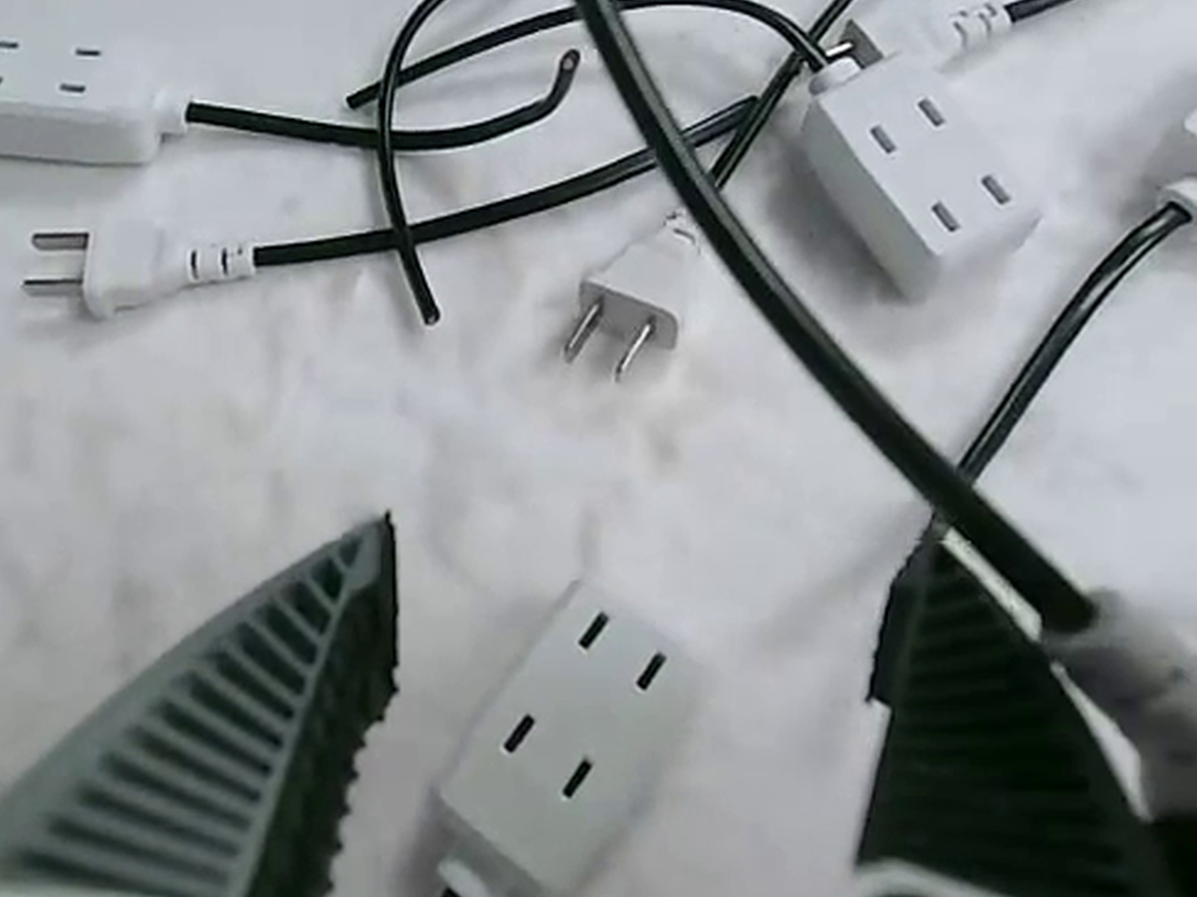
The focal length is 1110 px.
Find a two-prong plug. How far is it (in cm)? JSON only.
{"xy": [637, 296], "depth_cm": 23.7}
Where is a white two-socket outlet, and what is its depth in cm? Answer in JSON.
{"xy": [566, 750], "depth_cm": 18.5}
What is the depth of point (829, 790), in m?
0.194
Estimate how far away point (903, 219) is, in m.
0.227
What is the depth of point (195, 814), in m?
0.085
